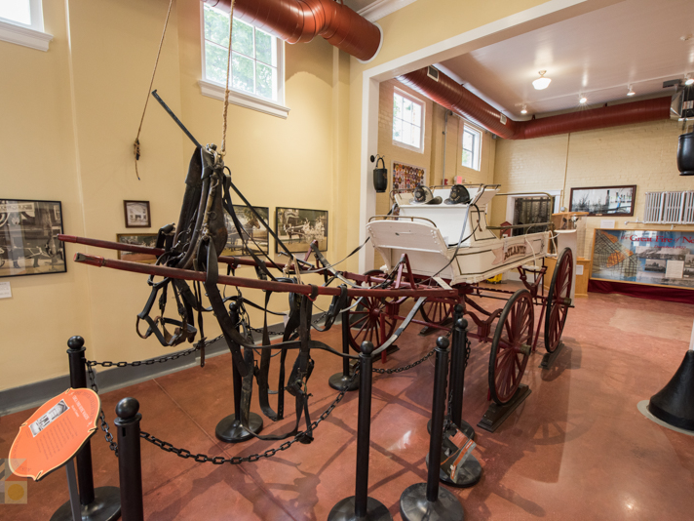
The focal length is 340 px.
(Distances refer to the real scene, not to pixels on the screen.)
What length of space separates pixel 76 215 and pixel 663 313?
9.54 metres

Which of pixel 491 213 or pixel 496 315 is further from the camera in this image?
pixel 491 213

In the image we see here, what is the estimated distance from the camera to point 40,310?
10.4 feet

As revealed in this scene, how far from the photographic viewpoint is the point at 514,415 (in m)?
3.10

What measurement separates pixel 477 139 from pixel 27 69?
9.58 m

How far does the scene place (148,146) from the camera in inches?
138

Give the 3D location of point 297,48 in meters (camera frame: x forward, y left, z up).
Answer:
(4.85, 0.70, 3.04)

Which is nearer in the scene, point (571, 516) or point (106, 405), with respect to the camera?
point (571, 516)

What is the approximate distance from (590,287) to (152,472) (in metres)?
9.98

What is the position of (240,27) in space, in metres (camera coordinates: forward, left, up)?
(4.41, 1.38, 3.03)

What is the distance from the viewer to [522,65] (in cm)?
648

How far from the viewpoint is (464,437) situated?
2121 millimetres

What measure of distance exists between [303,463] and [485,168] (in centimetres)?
979

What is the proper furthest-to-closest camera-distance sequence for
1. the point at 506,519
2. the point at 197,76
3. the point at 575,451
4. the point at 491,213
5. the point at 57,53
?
1. the point at 491,213
2. the point at 197,76
3. the point at 57,53
4. the point at 575,451
5. the point at 506,519

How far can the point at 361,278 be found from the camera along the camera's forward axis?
127 inches

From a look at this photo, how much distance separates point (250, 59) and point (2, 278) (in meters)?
3.61

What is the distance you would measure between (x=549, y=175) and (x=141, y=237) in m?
9.94

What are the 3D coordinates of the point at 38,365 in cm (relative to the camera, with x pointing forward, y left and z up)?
(320, 286, -97)

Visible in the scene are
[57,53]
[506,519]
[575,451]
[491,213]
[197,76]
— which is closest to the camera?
[506,519]

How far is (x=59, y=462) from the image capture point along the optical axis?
1133mm

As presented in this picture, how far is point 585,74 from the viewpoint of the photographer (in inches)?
267

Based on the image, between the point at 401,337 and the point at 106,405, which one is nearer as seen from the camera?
the point at 106,405

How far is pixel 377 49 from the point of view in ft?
16.4
